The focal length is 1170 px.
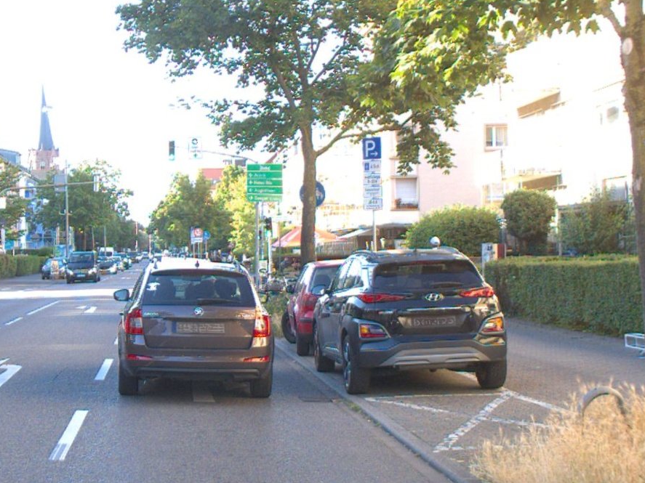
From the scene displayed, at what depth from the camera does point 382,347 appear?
13.2m

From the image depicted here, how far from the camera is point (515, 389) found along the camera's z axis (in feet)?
44.1

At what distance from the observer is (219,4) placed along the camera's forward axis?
23174mm

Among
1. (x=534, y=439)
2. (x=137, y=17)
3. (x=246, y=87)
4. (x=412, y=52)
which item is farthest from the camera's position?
(x=246, y=87)

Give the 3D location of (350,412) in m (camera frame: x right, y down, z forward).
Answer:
(0.27, 1.65, 11.96)

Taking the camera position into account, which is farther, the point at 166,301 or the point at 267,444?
the point at 166,301

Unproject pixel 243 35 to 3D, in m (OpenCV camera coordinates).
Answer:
(-1.49, -3.71, 22.17)

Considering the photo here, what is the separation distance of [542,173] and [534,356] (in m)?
26.4

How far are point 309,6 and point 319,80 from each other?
1.65 metres

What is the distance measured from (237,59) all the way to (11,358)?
11.3 meters

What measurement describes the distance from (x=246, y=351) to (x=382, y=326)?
1926 millimetres

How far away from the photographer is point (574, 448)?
7.22 metres

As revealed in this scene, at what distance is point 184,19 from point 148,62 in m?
4.41

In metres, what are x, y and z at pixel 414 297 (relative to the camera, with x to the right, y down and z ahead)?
(1.00, 0.59, 13.16)

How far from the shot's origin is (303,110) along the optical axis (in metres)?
22.7

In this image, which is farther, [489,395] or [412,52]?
[489,395]

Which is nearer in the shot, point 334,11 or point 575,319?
point 575,319

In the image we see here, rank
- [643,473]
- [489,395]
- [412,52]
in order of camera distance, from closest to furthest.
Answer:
[643,473] < [412,52] < [489,395]

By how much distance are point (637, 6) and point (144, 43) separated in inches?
632

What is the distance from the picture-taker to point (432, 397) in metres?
12.9

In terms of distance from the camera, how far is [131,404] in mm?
12297

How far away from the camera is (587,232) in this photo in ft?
117

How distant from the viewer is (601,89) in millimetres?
38702
